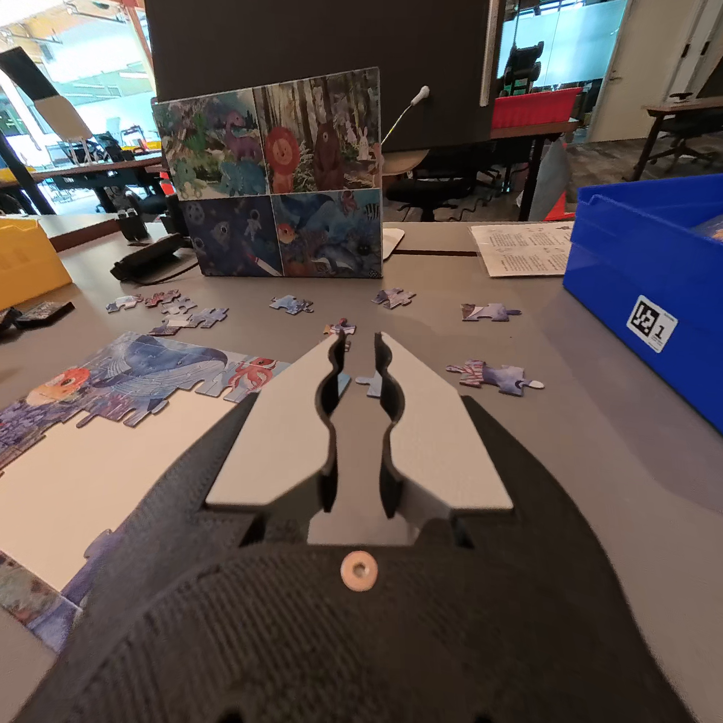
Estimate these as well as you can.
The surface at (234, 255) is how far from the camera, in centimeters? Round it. 47 cm
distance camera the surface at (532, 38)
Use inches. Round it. 183 in
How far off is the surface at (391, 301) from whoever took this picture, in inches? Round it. 15 in
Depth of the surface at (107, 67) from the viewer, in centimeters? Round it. 462 cm
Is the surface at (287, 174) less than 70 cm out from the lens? yes
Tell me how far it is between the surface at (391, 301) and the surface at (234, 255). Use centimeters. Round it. 27 cm
